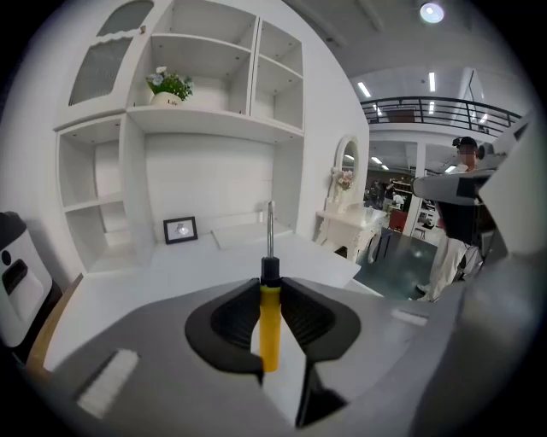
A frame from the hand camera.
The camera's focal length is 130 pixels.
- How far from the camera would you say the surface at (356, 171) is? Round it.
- 140 centimetres.
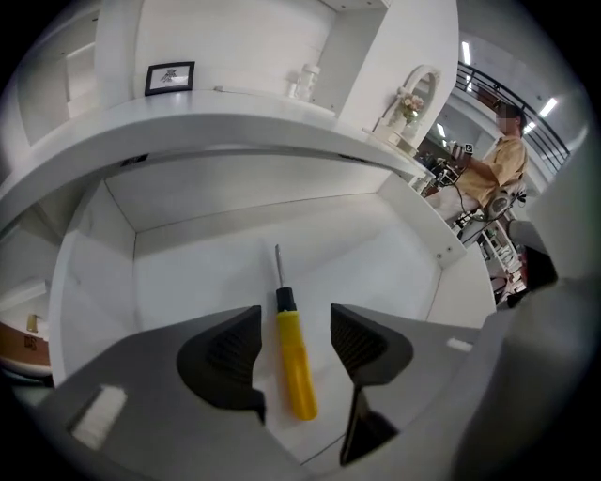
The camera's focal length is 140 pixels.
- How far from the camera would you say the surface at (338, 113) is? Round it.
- 42 centimetres.
